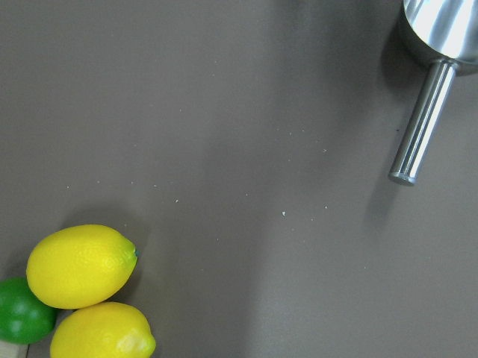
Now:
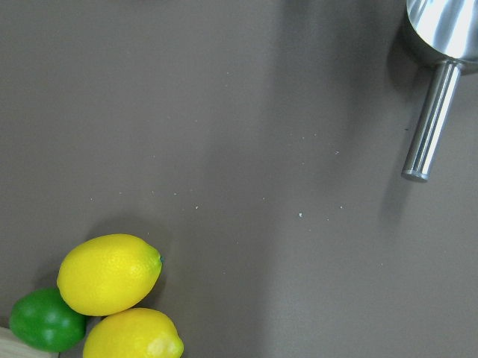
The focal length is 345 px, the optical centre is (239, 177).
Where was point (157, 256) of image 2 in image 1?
[132, 249]
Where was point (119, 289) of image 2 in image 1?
[90, 282]
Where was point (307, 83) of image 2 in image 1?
[297, 77]
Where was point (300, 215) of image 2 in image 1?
[283, 213]
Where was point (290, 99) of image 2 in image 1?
[279, 93]
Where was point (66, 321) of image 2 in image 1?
[35, 312]
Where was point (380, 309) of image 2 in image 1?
[360, 313]
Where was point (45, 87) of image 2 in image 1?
[24, 67]
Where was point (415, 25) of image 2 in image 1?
[411, 22]
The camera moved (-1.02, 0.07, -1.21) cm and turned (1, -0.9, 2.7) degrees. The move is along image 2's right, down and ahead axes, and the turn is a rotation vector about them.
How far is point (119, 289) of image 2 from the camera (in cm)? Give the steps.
Same point in image 1: (90, 282)
Lens distortion: small
Without the rotation = (90, 282) rotated by (-1, 0.9, -2.7) degrees = (101, 295)
Disparity in x = 101 - 119 = -18 px
Pixels from centre = 101 - 239 = -138 px
Depth = (focal length * move right - pixels from centre * move ahead) / disparity = (345 * (-1.02) - (-138) * (-1.21)) / (-18) = (-351.9 - 166.98) / (-18) = -518.88 / (-18) = 28.8 cm
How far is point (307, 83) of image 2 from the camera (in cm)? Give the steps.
Same point in image 1: (297, 77)
Lens distortion: small
Without the rotation = (297, 77) rotated by (-1, 0.9, -2.7) degrees = (298, 81)
Disparity in x = 298 - 307 = -9 px, too small to triangulate
Depth ~ 32.2 cm
